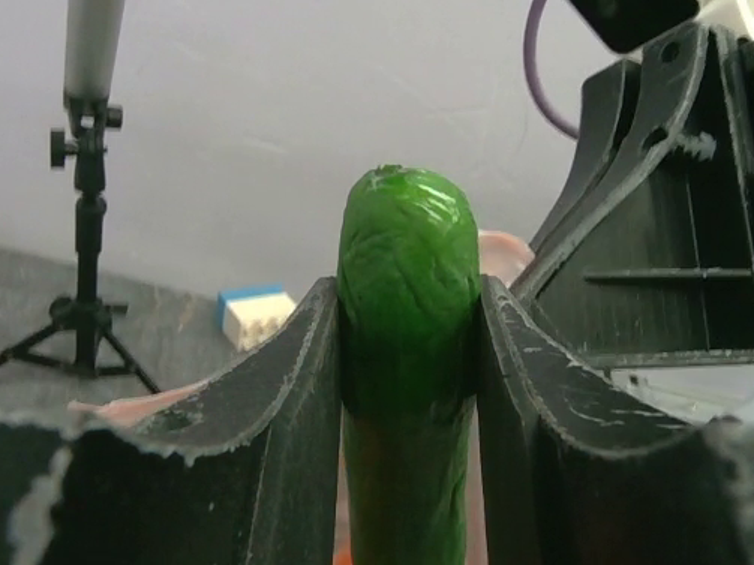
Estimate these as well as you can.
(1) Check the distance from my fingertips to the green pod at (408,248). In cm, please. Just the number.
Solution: 3.7
